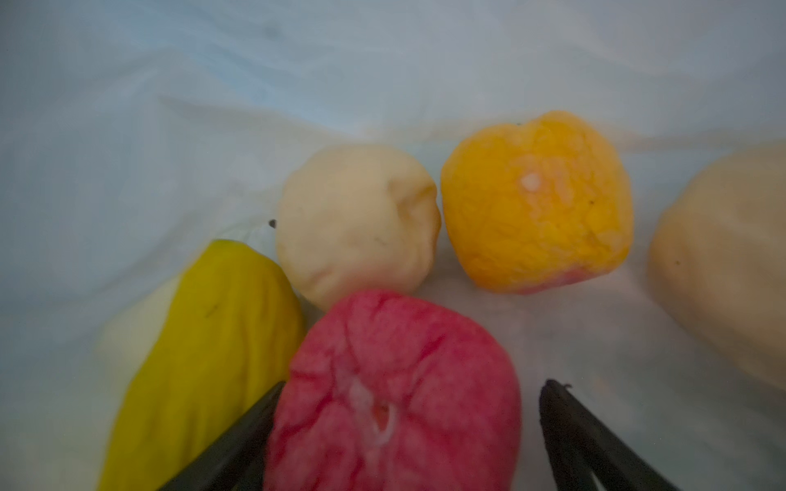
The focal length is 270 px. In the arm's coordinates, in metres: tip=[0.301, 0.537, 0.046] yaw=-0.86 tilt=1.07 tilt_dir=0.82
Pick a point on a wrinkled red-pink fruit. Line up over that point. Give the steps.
Wrinkled red-pink fruit: at (383, 340)
Where the gripper would land: (410, 393)
Offset right in the image ≈ -0.001 m
Offset up in the image ≈ 0.009 m
Image right, in the arm's axes = (cos(yaw), sin(yaw)) = (cos(-0.86), sin(-0.86)) = (0.652, -0.758)
Image up, in the arm's axes = (-sin(yaw), cos(yaw)) = (0.758, 0.652)
Move = offset right × image right + offset up × image up = -0.001 × (0.652, -0.758) + 0.009 × (0.758, 0.652) = (0.006, 0.007) m
Target = tip + move = (0.301, 0.537) + (0.006, 0.007) = (0.307, 0.544) m
Length of the move = √(0.006² + 0.007²) = 0.009 m
Lined up to begin with (within 0.02 m)? 0.009 < 0.02, so yes
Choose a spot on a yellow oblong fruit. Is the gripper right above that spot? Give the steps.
Yellow oblong fruit: at (204, 361)
Where the gripper would land: (410, 393)
Offset right in the image ≈ -0.067 m
Offset up in the image ≈ 0.008 m
Image right, in the arm's axes = (cos(yaw), sin(yaw)) = (cos(-0.86), sin(-0.86)) = (0.652, -0.758)
Image up, in the arm's axes = (-sin(yaw), cos(yaw)) = (0.758, 0.652)
Move = offset right × image right + offset up × image up = -0.067 × (0.652, -0.758) + 0.008 × (0.758, 0.652) = (-0.038, 0.056) m
Target = tip + move = (0.301, 0.537) + (-0.038, 0.056) = (0.263, 0.593) m
Length of the move = √((-0.038)² + 0.056²) = 0.068 m
Lined up (within 0.02 m)? 0.068 ≥ 0.02, so no
